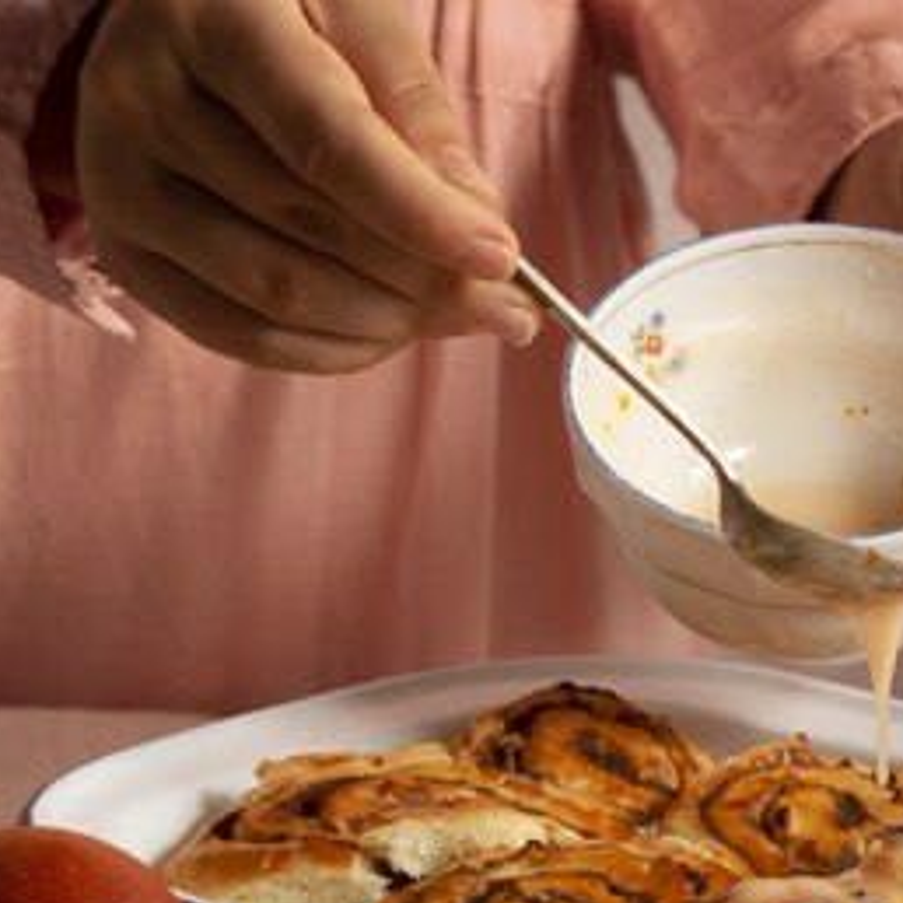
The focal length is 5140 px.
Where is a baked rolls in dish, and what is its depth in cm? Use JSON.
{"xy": [670, 873], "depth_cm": 115.6}
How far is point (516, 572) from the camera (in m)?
1.652
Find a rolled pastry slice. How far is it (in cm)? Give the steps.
Pixel: (369, 831)
Opposite edges: (166, 866), (631, 817)
Span in the image = √((631 − 166)² + (866 − 817)²) = 468 px
Actual span ≈ 10.8 cm
Distance from the camera = focal length × actual span / span in the image = 5140 × 10.8 / 468 = 118.6 cm
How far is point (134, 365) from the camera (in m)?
1.576
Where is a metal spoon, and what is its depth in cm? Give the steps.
Pixel: (736, 502)
Opposite edges: (516, 278), (869, 600)
Span in the image = √((869 − 516)² + (600 − 278)²) = 478 px
Actual span ≈ 10.9 cm
Distance from the camera = focal length × actual span / span in the image = 5140 × 10.9 / 478 = 117.2 cm
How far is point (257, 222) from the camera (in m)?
1.178
